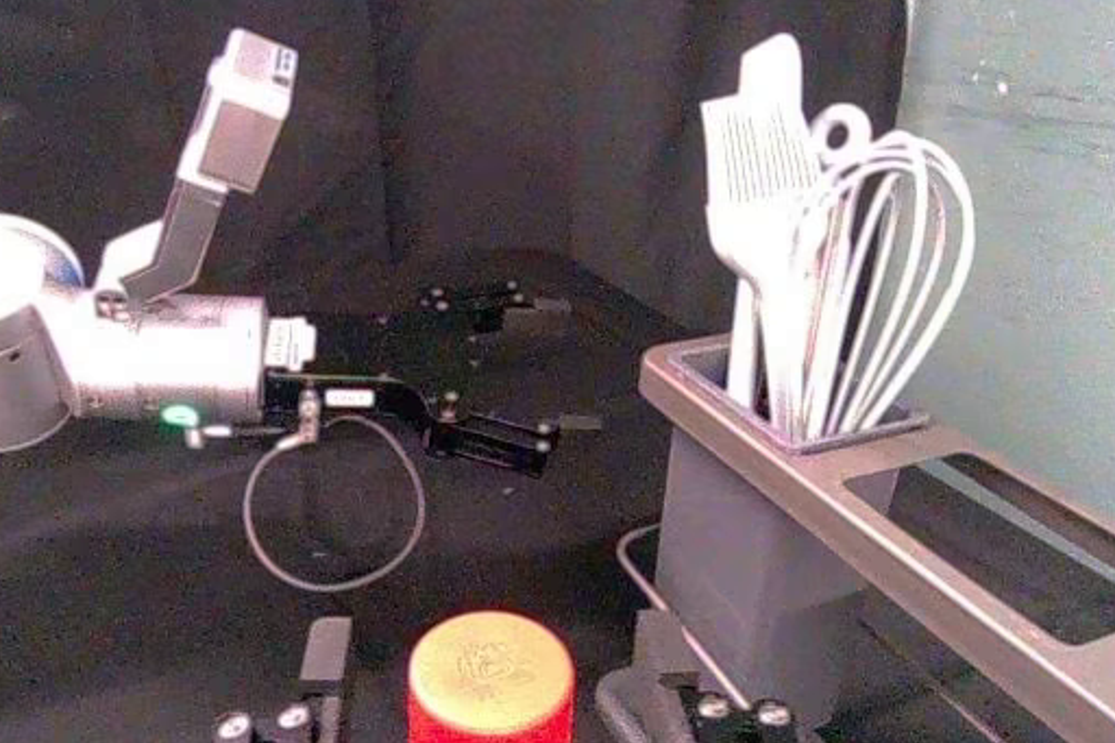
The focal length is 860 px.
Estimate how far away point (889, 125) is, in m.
0.79
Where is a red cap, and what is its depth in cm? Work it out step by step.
Location: (493, 717)
Opposite edges: (406, 717), (573, 717)
Size in the image = 573 - 406 = 167 px
Physical size ≈ 2.9 cm
Depth = focal length × physical size / size in the image = 860 × 2.9 / 167 = 14.9 cm
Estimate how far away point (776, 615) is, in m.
0.26
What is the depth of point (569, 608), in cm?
40.6
